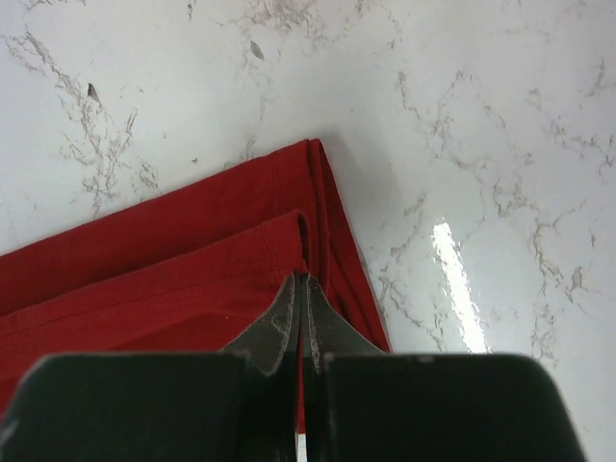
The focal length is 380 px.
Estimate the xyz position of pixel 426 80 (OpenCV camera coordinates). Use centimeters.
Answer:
(6.8, -8.6, 21.1)

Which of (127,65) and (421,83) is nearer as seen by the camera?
(421,83)

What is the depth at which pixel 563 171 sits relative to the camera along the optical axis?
0.198 m

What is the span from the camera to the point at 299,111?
0.758 feet

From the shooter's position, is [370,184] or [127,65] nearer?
[370,184]

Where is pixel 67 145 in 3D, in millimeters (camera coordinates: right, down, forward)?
(-178, -64, 278)

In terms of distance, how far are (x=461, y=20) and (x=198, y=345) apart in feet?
0.841

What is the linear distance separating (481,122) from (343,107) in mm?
78

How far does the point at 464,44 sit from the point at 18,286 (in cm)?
35.0

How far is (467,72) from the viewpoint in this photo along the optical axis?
8.10 inches

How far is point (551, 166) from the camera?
199 mm

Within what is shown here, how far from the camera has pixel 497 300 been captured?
212 millimetres

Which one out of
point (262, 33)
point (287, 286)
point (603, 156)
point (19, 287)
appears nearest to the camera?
point (287, 286)

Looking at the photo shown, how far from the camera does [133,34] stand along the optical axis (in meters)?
0.256

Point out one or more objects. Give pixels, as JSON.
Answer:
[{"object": "folded hem", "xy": [290, 236]}]

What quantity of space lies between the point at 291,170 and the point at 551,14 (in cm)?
15.9

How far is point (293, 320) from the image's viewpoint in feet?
0.319

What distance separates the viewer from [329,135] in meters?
0.228
